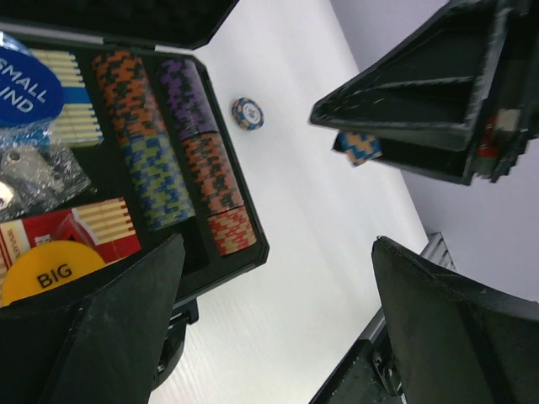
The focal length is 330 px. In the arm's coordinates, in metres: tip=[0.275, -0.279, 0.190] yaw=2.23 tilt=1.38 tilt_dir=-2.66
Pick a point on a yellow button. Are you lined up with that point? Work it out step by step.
Yellow button: pixel (53, 264)
Spot straight below the gripper: (134, 292)
Offset right in the image ~ -0.070 m
Offset up in the image ~ -0.004 m
Image right, in the arm's axes = (cos(yaw), sin(yaw)) = (cos(2.23), sin(2.23)) = (-0.612, 0.790)
Image up, in the arm's axes = (-sin(yaw), cos(yaw)) = (-0.790, -0.612)
Move = offset right * image right + offset up * image up = -0.070 * (-0.612, 0.790) + (-0.004) * (-0.790, -0.612) = (0.046, -0.053) m
Target = tip + move = (0.275, -0.279) + (0.046, -0.053) = (0.321, -0.332) m
Length of the move = sqrt(0.046**2 + (-0.053)**2) = 0.070 m
Lined up (within 0.02 m)? 0.070 >= 0.02, so no
